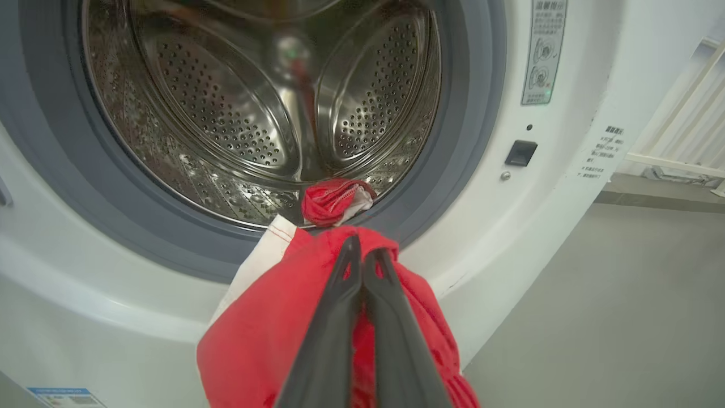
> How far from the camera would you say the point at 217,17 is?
The depth of the point at 217,17 is 39.8 cm.
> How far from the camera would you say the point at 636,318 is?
The depth of the point at 636,318 is 68.6 cm.
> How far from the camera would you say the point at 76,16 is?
The depth of the point at 76,16 is 15.8 cm.
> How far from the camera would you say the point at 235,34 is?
The depth of the point at 235,34 is 42.0 cm.
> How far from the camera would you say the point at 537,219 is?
The depth of the point at 537,219 is 24.9 cm.
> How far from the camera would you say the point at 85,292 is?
The depth of the point at 85,292 is 22.2 cm.
